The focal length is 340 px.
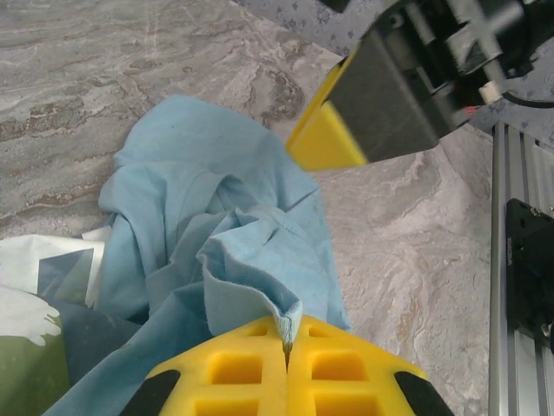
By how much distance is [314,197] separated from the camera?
32.4 cm

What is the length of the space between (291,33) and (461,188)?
0.37 metres

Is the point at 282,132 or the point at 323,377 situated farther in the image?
the point at 282,132

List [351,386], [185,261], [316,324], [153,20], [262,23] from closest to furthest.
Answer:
[351,386], [316,324], [185,261], [153,20], [262,23]

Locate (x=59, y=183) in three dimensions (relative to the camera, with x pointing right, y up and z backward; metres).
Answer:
(-0.190, 0.022, -0.297)

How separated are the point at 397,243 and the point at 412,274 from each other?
1.43 inches

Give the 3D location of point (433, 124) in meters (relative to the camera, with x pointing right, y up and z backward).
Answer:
(0.072, 0.039, -0.155)

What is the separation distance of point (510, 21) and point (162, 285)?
228mm

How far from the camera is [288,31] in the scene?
0.58m

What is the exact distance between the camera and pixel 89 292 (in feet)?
0.69

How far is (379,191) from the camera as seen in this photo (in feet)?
1.32

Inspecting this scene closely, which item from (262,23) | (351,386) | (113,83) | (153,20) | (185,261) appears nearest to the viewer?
(351,386)

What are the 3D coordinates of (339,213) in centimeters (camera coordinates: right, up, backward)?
(6.7, -0.6, -36.3)

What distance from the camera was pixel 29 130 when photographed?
0.32 meters

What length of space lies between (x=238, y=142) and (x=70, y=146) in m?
0.16

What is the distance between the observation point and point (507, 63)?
6.67 inches

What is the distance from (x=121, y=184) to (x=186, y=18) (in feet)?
1.23

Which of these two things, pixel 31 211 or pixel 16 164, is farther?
pixel 16 164

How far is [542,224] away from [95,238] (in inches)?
20.14

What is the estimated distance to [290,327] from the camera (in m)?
0.08

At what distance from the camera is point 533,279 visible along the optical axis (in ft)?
1.20

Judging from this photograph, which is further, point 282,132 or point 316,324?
point 282,132

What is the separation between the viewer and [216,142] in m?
0.34
